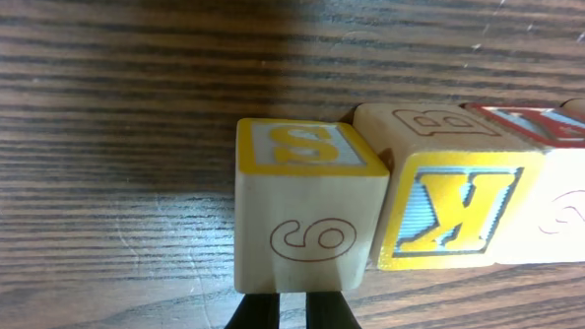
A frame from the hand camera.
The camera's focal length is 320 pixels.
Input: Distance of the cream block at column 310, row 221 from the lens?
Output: 0.062 m
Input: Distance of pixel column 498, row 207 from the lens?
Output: 0.066 m
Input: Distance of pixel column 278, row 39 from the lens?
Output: 0.074 m
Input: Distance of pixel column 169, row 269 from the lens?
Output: 0.102 m
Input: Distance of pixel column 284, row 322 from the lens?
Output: 0.122 m
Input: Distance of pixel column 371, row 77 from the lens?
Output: 0.081 m
